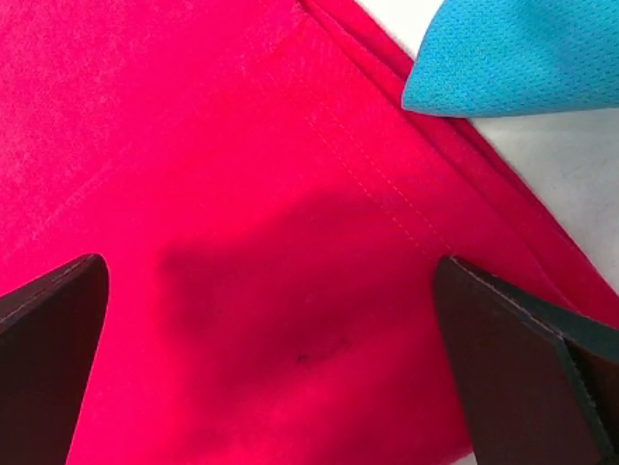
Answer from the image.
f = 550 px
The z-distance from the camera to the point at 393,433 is 0.15 m.
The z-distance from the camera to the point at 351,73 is 0.15 m.
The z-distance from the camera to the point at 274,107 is 0.16 m.
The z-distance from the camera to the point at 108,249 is 0.17 m.
